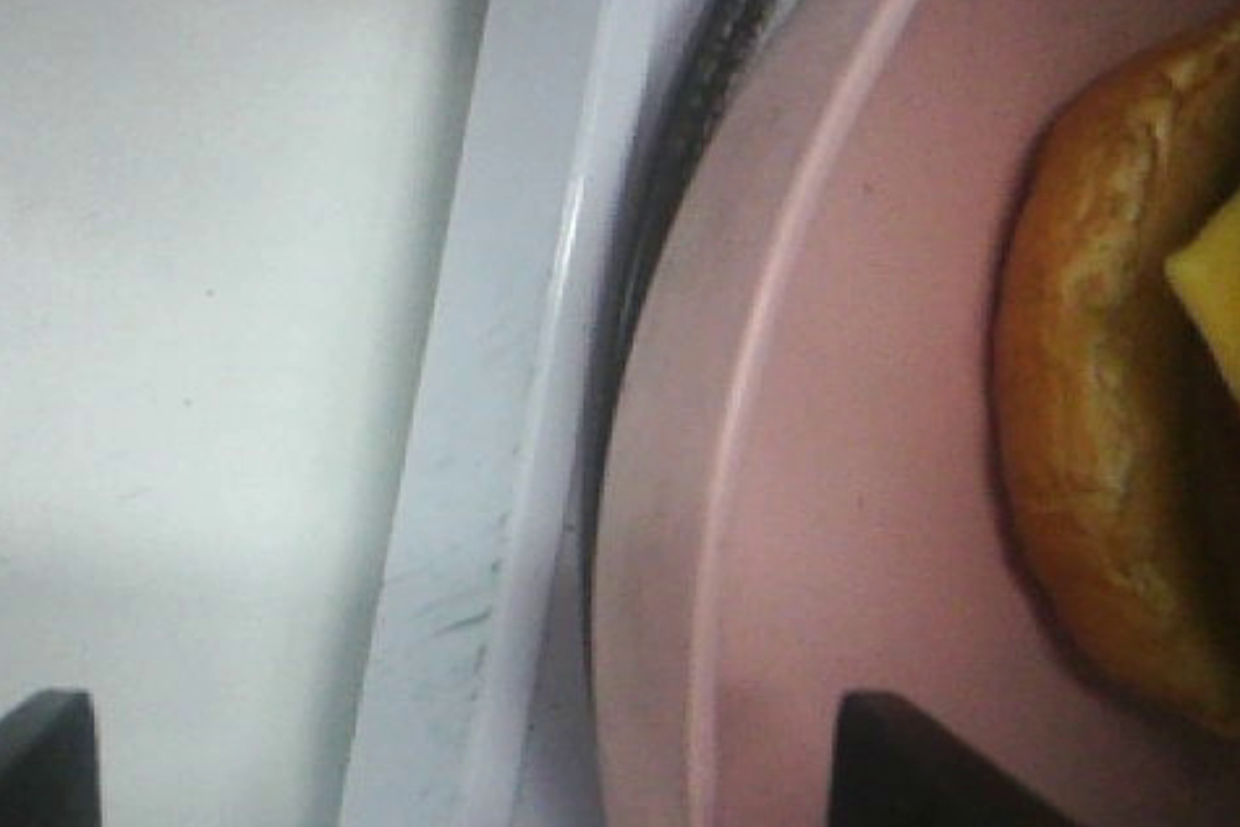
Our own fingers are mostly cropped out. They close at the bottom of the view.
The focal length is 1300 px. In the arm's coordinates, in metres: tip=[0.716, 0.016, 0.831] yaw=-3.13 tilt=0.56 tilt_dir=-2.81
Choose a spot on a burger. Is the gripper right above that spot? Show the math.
Burger: at (1149, 401)
Where the gripper would land: (184, 571)
Error right in the picture ≈ 0.099 m
Error up in the picture ≈ 0.027 m
Picture right, in the arm's axes = (cos(yaw), sin(yaw)) = (cos(-3.13), sin(-3.13)) = (-1.000, -0.012)
Picture up, in the arm's axes = (-sin(yaw), cos(yaw)) = (0.012, -1.000)
Move = error right × picture right + error up × picture up = 0.099 × (-1.000, -0.012) + 0.027 × (0.012, -1.000) = (-0.099, -0.028) m
Target = tip + move = (0.716, 0.016) + (-0.099, -0.028) = (0.617, -0.012) m
Distance to move = √((-0.099)² + (-0.028)²) = 0.103 m
Lined up (within 0.02 m)? 0.103 ≥ 0.02, so no
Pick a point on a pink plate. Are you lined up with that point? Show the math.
Pink plate: at (825, 545)
Where the gripper would land: (184, 571)
Error right in the picture ≈ 0.068 m
Error up in the picture ≈ 0.007 m
Picture right, in the arm's axes = (cos(yaw), sin(yaw)) = (cos(-3.13), sin(-3.13)) = (-1.000, -0.012)
Picture up, in the arm's axes = (-sin(yaw), cos(yaw)) = (0.012, -1.000)
Move = error right × picture right + error up × picture up = 0.068 × (-1.000, -0.012) + 0.007 × (0.012, -1.000) = (-0.068, -0.008) m
Target = tip + move = (0.716, 0.016) + (-0.068, -0.008) = (0.648, 0.008) m
Distance to move = √((-0.068)² + (-0.008)²) = 0.068 m
Lined up (within 0.02 m)? 0.068 ≥ 0.02, so no
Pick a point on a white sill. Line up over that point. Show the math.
White sill: at (472, 522)
Where the gripper would land: (184, 571)
Error right in the picture ≈ 0.024 m
Error up in the picture ≈ 0.013 m
Picture right, in the arm's axes = (cos(yaw), sin(yaw)) = (cos(-3.13), sin(-3.13)) = (-1.000, -0.012)
Picture up, in the arm's axes = (-sin(yaw), cos(yaw)) = (0.012, -1.000)
Move = error right × picture right + error up × picture up = 0.024 × (-1.000, -0.012) + 0.013 × (0.012, -1.000) = (-0.024, -0.013) m
Target = tip + move = (0.716, 0.016) + (-0.024, -0.013) = (0.692, 0.003) m
Distance to move = √((-0.024)² + (-0.013)²) = 0.027 m
Lined up to begin with (within 0.02 m)? 0.027 ≥ 0.02, so no
